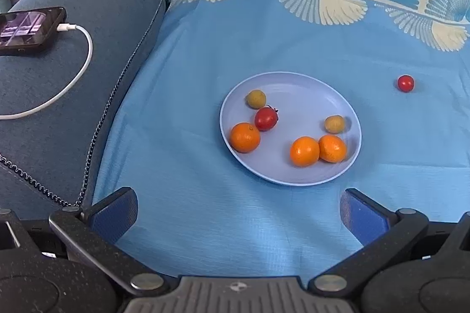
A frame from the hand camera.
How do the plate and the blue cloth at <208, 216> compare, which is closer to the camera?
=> The blue cloth.
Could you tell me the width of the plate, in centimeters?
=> Approximately 19.6 cm.
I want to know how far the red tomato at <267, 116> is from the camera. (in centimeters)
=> Approximately 41.7 cm.
